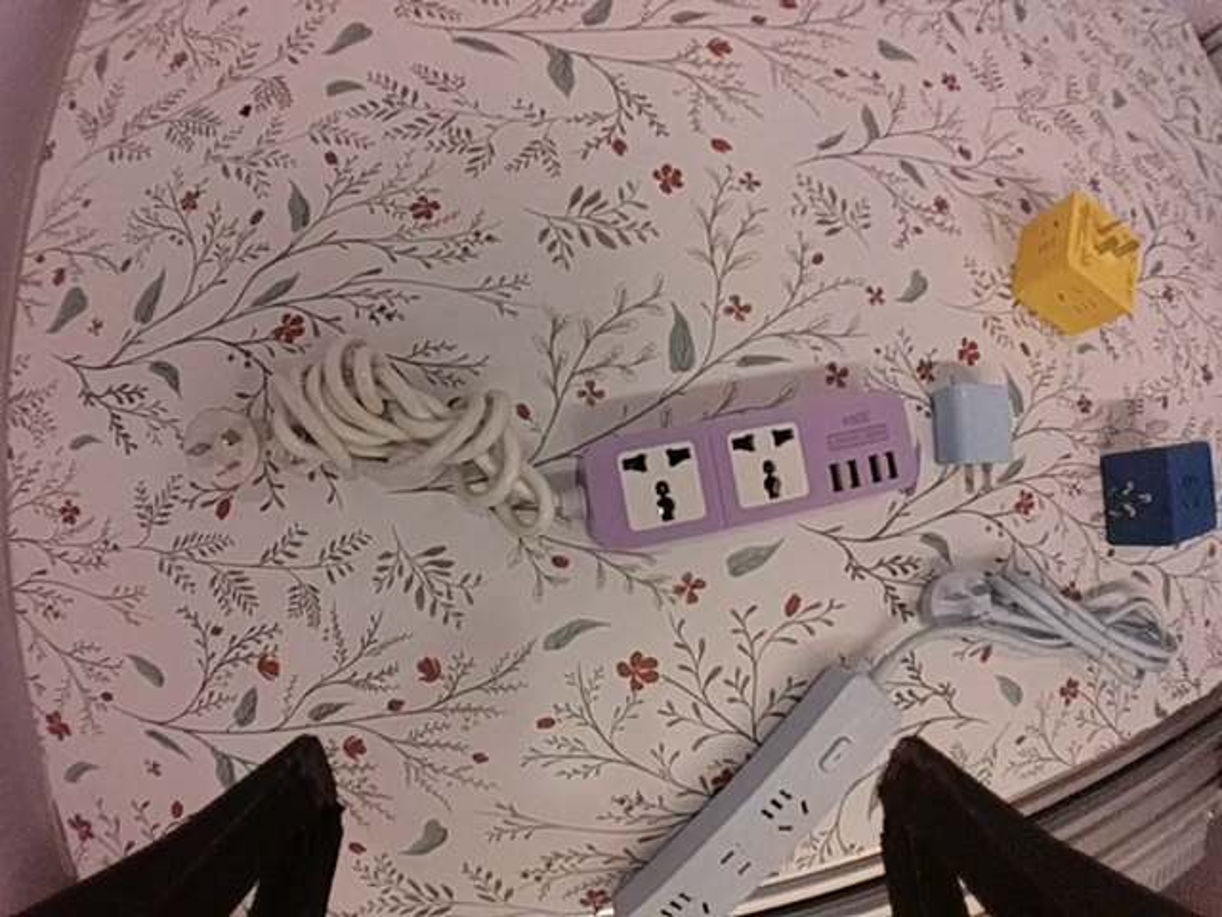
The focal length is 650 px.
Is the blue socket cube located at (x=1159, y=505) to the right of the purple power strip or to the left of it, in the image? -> right
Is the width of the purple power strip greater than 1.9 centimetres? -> yes
